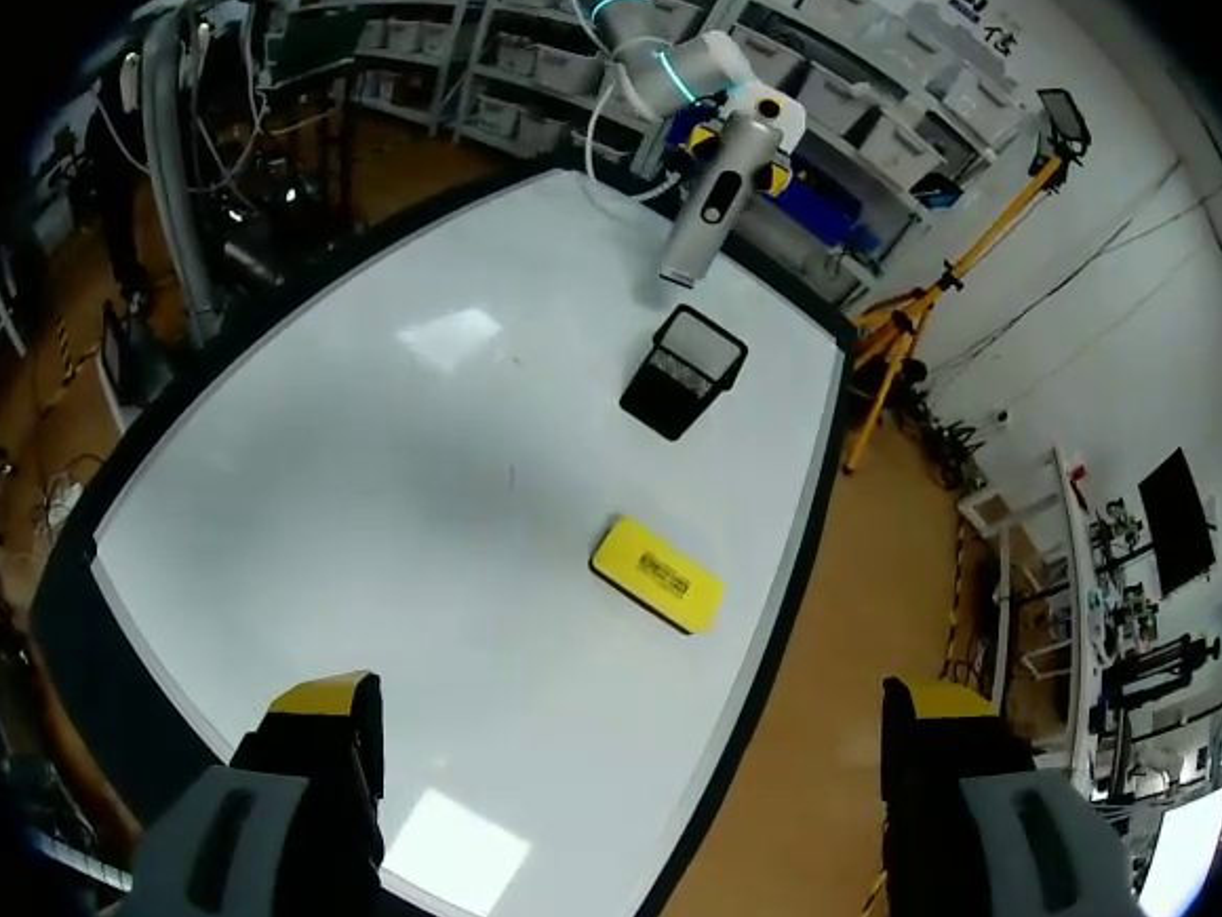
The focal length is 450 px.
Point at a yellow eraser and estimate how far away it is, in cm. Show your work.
Pixel: (633, 559)
Edge pixels: (603, 538), (714, 614)
Apparent span = √((714 - 603)² + (614 - 538)²) = 135 px
Actual span ≈ 11.0 cm
Depth = focal length · actual span / apparent span = 450 · 11.0 / 135 = 36.7 cm
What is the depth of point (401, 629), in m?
0.282
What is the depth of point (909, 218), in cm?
152.2
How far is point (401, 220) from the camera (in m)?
0.450
